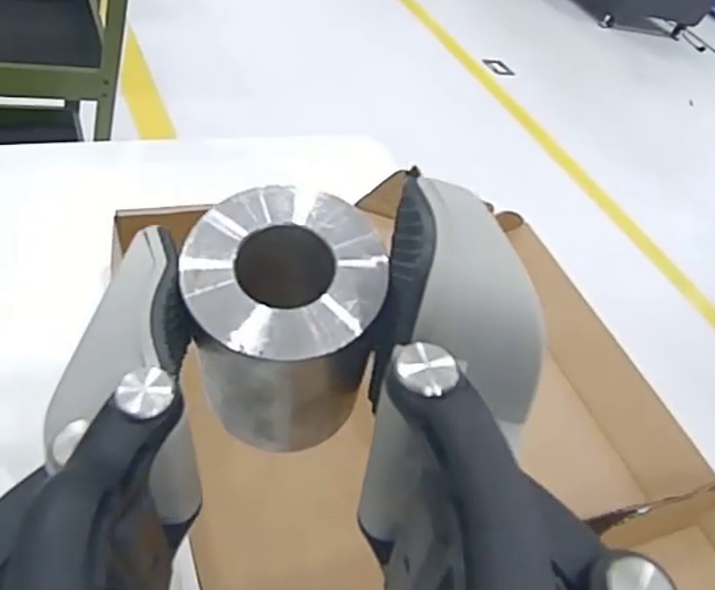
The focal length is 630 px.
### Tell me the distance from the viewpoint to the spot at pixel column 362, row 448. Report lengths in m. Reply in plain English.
From the viewpoint of this photo, the spot at pixel column 362, row 448 is 0.497 m away.

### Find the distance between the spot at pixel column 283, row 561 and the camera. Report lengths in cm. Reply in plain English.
In this image, the depth of the spot at pixel column 283, row 561 is roughly 42.7 cm.

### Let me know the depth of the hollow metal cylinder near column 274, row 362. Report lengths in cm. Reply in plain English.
Along the camera's viewing axis, the hollow metal cylinder near column 274, row 362 is 10.4 cm out.

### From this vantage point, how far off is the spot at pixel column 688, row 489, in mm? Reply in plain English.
The range from the camera to the spot at pixel column 688, row 489 is 558 mm.

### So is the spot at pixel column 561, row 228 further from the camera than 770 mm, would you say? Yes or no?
Yes.

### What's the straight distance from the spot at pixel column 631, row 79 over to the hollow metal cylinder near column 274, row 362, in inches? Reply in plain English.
The spot at pixel column 631, row 79 and the hollow metal cylinder near column 274, row 362 sit about 124.5 in from each other.

